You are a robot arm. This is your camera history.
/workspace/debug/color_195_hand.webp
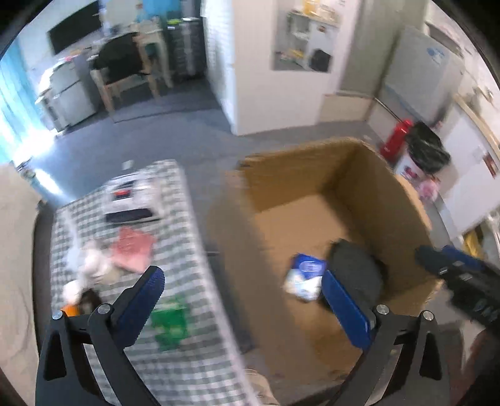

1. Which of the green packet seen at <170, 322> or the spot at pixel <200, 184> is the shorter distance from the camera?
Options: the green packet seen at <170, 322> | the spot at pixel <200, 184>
the green packet seen at <170, 322>
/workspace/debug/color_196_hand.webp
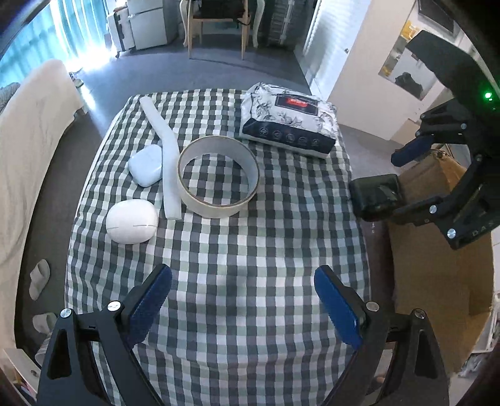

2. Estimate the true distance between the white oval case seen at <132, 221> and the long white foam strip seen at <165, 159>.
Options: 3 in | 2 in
3 in
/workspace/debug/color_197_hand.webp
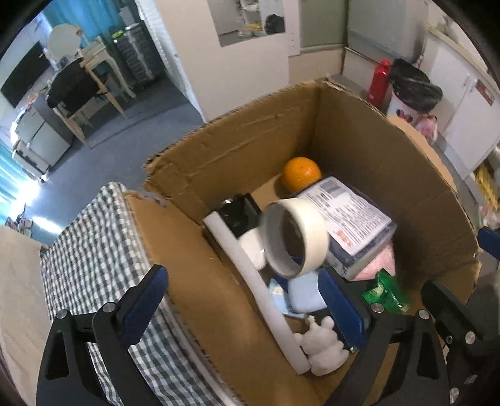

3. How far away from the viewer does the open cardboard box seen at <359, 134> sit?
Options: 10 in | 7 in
7 in
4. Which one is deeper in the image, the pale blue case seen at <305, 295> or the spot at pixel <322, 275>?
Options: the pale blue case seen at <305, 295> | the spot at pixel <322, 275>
the pale blue case seen at <305, 295>
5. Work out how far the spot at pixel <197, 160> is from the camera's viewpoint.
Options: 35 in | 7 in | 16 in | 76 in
7 in
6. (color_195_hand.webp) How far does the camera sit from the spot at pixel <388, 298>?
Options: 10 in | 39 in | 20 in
10 in
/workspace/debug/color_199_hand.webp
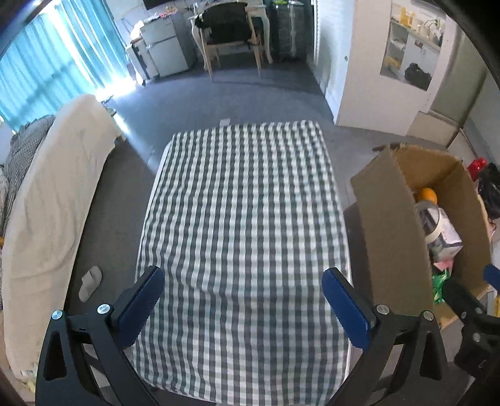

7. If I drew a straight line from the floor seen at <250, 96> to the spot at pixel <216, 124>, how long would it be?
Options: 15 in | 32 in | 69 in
15 in
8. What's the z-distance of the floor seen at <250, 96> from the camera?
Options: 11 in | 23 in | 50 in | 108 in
50 in
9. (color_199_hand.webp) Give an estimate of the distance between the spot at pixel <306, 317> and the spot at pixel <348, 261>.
4 in
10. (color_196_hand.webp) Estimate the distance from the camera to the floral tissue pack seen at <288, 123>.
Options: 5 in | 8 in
8 in
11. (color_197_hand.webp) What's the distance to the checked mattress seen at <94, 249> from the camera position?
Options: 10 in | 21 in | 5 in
10 in
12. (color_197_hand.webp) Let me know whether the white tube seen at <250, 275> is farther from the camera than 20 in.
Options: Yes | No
No
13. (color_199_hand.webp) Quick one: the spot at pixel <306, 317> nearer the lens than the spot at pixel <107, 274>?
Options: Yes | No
Yes
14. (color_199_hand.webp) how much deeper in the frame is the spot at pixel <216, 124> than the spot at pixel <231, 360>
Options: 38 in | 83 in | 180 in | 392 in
38 in
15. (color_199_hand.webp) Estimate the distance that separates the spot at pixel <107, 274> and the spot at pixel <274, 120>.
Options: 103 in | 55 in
55 in
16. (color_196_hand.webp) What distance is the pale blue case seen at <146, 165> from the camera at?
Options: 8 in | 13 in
8 in
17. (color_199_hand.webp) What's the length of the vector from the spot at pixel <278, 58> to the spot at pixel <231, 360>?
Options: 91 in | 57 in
91 in
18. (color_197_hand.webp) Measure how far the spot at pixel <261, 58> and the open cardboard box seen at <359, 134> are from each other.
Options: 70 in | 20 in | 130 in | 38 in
38 in
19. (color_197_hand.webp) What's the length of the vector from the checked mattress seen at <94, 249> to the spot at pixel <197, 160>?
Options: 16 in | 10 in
10 in
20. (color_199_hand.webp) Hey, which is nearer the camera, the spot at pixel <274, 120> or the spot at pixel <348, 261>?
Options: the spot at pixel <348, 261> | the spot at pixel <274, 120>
the spot at pixel <348, 261>
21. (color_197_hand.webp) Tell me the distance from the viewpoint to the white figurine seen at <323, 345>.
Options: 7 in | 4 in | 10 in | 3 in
7 in
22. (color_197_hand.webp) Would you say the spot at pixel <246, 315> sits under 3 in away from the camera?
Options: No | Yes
No
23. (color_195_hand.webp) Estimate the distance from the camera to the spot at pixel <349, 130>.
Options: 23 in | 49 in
49 in
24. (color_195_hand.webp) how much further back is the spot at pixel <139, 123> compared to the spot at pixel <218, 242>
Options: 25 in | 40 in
40 in
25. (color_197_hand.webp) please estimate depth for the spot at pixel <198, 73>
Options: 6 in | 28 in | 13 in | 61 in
28 in
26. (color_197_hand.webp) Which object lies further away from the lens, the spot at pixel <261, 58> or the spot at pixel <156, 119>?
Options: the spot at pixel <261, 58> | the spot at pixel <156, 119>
the spot at pixel <156, 119>
